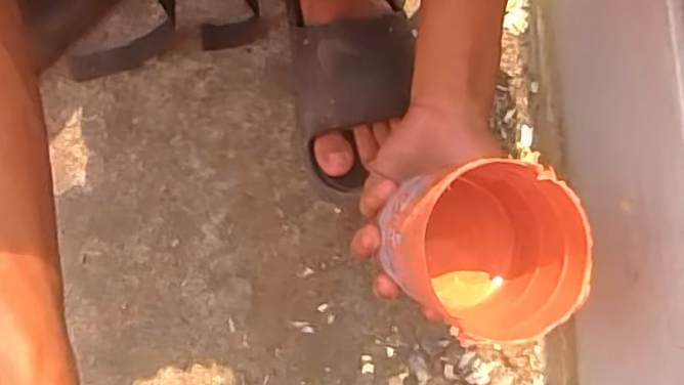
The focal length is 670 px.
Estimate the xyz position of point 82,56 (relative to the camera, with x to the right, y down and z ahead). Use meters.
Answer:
(-0.234, -0.122, 0.606)

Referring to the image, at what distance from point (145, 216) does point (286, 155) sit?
132 mm

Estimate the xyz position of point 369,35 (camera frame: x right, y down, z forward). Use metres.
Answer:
(0.021, -0.121, 0.515)

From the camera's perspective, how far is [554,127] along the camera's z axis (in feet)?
1.81

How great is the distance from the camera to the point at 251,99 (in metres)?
0.60

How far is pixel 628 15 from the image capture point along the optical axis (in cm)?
41.7

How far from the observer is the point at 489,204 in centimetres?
41.1

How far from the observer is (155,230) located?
0.57 m

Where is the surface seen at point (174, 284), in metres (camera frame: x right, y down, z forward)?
(-0.141, 0.077, 0.564)

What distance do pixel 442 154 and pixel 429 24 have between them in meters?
0.09

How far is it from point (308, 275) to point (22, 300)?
251 millimetres

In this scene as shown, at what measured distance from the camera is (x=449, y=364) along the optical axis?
54.0 centimetres

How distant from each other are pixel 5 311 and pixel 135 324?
206 millimetres

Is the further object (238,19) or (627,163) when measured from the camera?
(238,19)

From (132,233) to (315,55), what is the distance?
0.22 metres

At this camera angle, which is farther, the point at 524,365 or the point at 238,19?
the point at 238,19

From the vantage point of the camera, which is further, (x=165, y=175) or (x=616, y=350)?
(x=165, y=175)

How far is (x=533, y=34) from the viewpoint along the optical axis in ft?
1.97

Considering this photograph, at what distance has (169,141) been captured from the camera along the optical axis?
594 mm

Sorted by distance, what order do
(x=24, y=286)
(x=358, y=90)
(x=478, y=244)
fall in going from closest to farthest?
(x=24, y=286) → (x=478, y=244) → (x=358, y=90)

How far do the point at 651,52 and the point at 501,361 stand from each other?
269 millimetres

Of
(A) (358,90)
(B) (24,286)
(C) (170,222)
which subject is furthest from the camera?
(C) (170,222)

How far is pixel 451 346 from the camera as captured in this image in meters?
0.54
